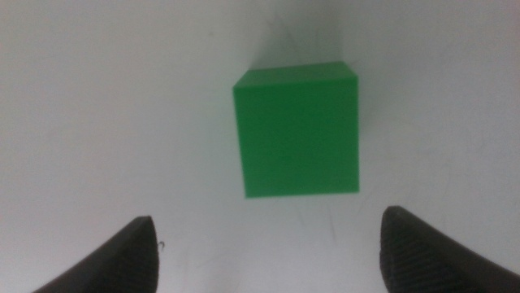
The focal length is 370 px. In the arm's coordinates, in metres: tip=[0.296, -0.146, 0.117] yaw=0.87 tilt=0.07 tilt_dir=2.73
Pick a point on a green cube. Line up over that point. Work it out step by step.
Green cube: pixel (298, 129)
Spot straight below the gripper: (271, 197)
Offset right in the picture ~ 0.012 m
Offset up in the picture ~ 0.030 m
Picture right, in the arm's axes = (cos(yaw), sin(yaw)) = (cos(0.87), sin(0.87)) = (0.645, 0.764)
Picture up, in the arm's axes = (-sin(yaw), cos(yaw)) = (-0.764, 0.645)
Move = offset right * picture right + offset up * picture up = 0.012 * (0.645, 0.764) + 0.030 * (-0.764, 0.645) = (-0.015, 0.029) m
Target = tip + move = (0.296, -0.146) + (-0.015, 0.029) = (0.281, -0.117) m
Distance to move = sqrt((-0.015)**2 + 0.029**2) = 0.033 m
Lined up before the move (within 0.02 m)? 0.033 >= 0.02, so no
